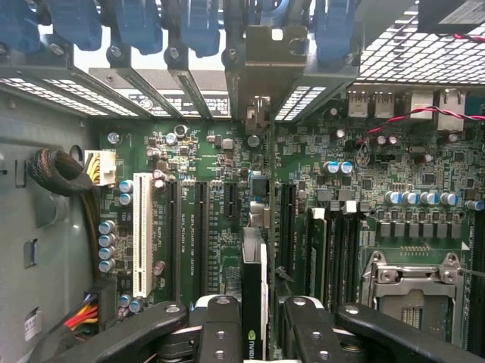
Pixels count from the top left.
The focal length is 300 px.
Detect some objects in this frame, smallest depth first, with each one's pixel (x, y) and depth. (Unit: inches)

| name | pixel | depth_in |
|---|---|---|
| black braided power cable | [54, 169] | 6.0 |
| green motherboard | [344, 212] | 7.9 |

